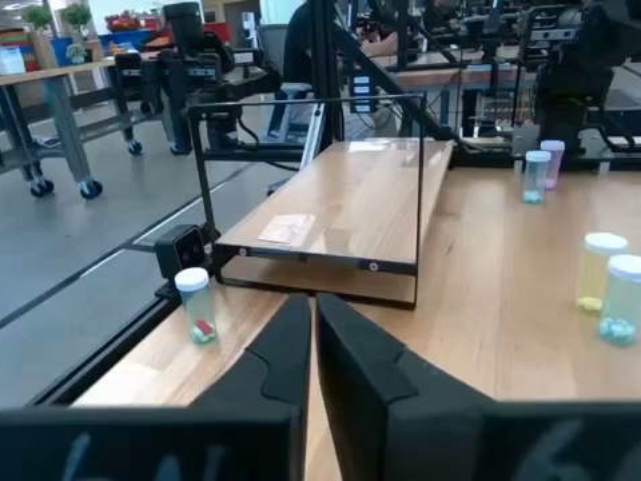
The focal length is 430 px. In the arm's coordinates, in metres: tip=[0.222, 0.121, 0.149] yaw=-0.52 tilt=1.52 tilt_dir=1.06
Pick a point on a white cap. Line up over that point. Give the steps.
White cap: at (633, 267)
Spot straight below the gripper: below the picture
Error right in the picture ≈ 0.219 m
Error up in the picture ≈ 0.166 m
Picture right, in the arm's axes = (cos(yaw), sin(yaw)) = (cos(-0.52), sin(-0.52)) = (0.868, -0.497)
Picture up, in the arm's axes = (-sin(yaw), cos(yaw)) = (0.497, 0.868)
Move = error right * picture right + error up * picture up = 0.219 * (0.868, -0.497) + 0.166 * (0.497, 0.868) = (0.273, 0.035) m
Target = tip + move = (0.222, 0.121) + (0.273, 0.035) = (0.495, 0.156) m
Length of the move = sqrt(0.273^2 + 0.035^2) = 0.275 m
Already lined up (within 0.02 m)? 0.275 >= 0.02, so no
